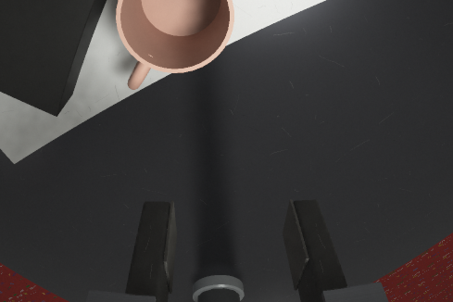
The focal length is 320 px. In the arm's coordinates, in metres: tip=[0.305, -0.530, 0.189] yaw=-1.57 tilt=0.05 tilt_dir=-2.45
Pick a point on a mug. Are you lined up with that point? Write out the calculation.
Mug: pixel (174, 17)
Where the gripper would land: (212, 58)
Offset right in the picture ~ -0.034 m
Offset up in the picture ~ 0.042 m
Picture right, in the arm's axes = (cos(yaw), sin(yaw)) = (cos(-1.57), sin(-1.57)) = (0.001, -1.000)
Picture up, in the arm's axes = (-sin(yaw), cos(yaw)) = (1.000, 0.001)
Move = offset right * picture right + offset up * picture up = -0.034 * (0.001, -1.000) + 0.042 * (1.000, 0.001) = (0.042, 0.034) m
Goal = tip + move = (0.305, -0.530) + (0.042, 0.034) = (0.347, -0.496) m
Length of the move = sqrt(0.042**2 + 0.034**2) = 0.054 m
Lined up (within 0.02 m)? 0.054 >= 0.02, so no
